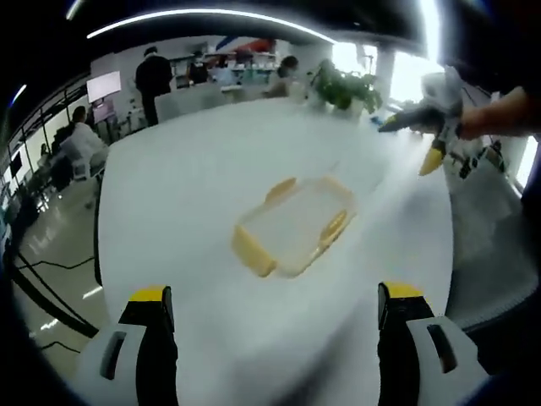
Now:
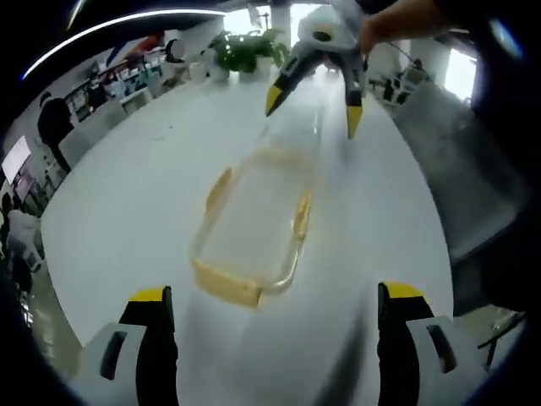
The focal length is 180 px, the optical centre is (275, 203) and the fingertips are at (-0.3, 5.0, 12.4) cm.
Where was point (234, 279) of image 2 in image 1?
[259, 249]
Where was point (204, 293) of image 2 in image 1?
[232, 250]
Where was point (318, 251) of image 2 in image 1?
[332, 262]
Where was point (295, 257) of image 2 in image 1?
[313, 257]
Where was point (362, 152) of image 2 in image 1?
[408, 209]
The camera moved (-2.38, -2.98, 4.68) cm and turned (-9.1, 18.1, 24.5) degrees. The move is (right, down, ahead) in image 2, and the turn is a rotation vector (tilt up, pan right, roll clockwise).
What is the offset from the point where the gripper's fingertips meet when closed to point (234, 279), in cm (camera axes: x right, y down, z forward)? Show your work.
Same point in image 1: (259, 249)
Lens distortion: too large to triangulate
Depth ≈ 15.7 cm
Right of the camera ≈ -3.9 cm
Down from the camera ≈ 7.2 cm
Offset = (right, down, depth) − fingertips = (-3.9, 7.2, 15.7) − (-0.3, 5.0, 12.4) = (-3.6, 2.2, 3.3) cm
Between the fingers? no
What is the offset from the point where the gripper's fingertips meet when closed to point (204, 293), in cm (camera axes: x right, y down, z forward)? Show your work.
Same point in image 1: (232, 250)
Lens distortion: too large to triangulate
Depth ≈ 14.8 cm
Right of the camera ≈ -6.8 cm
Down from the camera ≈ 8.7 cm
Offset = (right, down, depth) − fingertips = (-6.8, 8.7, 14.8) − (-0.3, 5.0, 12.4) = (-6.5, 3.7, 2.4) cm
Between the fingers? no
